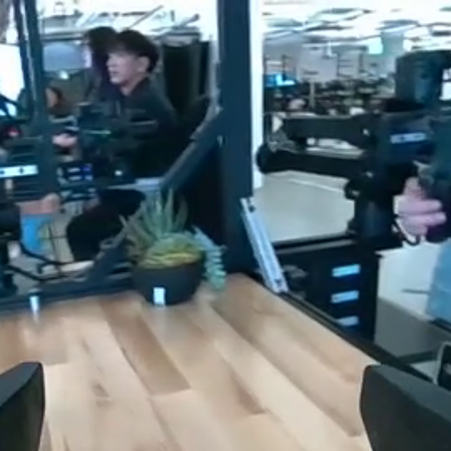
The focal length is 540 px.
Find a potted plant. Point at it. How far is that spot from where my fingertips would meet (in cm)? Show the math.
Where the fingertips would meet: at (207, 399), depth ≈ 11.0 cm
Potted plant: at (177, 259), depth ≈ 69.6 cm
Ahead = object depth - fingertip depth = 69.6 - 11.0 = 58.6 cm
Right of the fingertips ≈ 1.6 cm
Down from the fingertips ≈ -7.7 cm
Distance = √(ahead² + right² + down²) = √(58.6² + 1.6² + (-7.7)²) = 59.1 cm
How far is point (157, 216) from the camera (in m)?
0.72
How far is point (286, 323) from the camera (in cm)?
63.4
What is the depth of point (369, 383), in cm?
10.5
